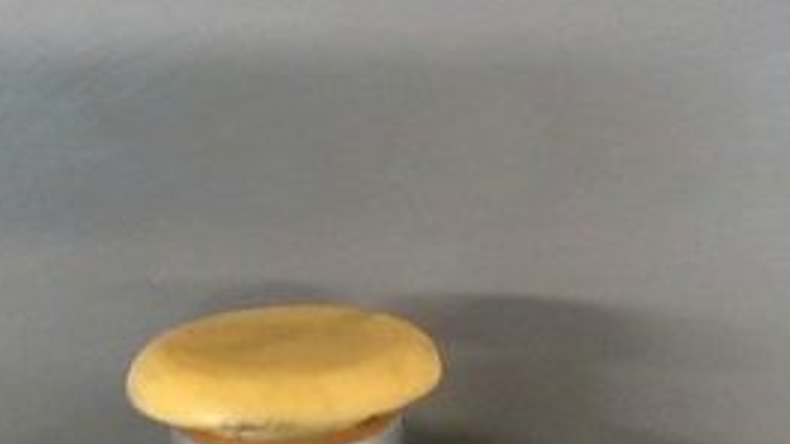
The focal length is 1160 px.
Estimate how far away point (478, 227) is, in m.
0.183
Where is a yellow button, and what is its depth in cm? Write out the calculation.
Pixel: (287, 373)
Edge pixels: (126, 388), (441, 367)
Size in pixels = √((441 - 126)² + (388 - 367)²) = 316 px
Actual size ≈ 3.9 cm
Distance from the camera = focal length × actual size / size in pixels = 1160 × 3.9 / 316 = 14.3 cm
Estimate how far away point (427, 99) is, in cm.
18.4
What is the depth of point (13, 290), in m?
0.199
